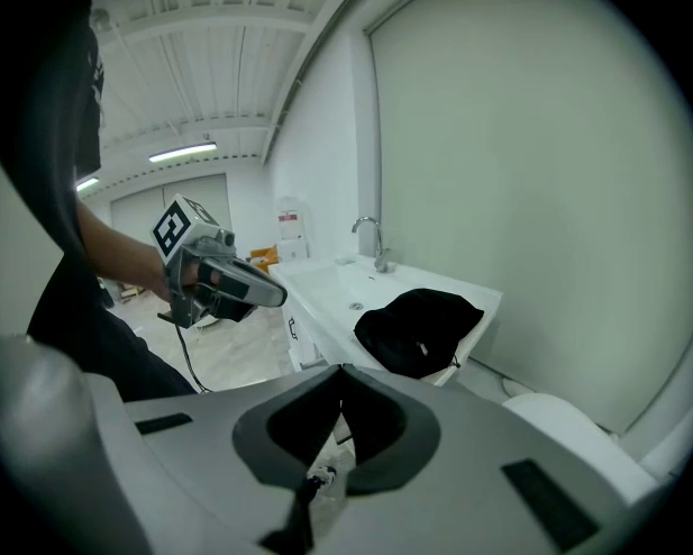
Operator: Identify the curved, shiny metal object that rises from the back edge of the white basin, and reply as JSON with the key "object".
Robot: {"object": "faucet"}
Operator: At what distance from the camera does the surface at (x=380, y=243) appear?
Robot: 759 millimetres
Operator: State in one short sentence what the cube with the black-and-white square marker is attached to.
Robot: The marker cube is mounted on the grey hand-held device by the person's wrist.
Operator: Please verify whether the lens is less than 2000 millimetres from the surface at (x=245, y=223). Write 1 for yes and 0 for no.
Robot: 0
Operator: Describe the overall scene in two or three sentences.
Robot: A wide-angle view shows a bright room with white walls, a corrugated ceiling and a white sink with a dark cloth item lying on it. On the left, a person in dark clothes has a grey device with a marker cube on one hand. The grey body and dark jaws of a gripper fill the bottom of the view.
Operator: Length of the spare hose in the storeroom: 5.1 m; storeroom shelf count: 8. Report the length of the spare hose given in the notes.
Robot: 5.1 m
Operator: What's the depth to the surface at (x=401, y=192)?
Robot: 825 millimetres
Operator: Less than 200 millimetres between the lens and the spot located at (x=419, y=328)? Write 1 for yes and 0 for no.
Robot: 0
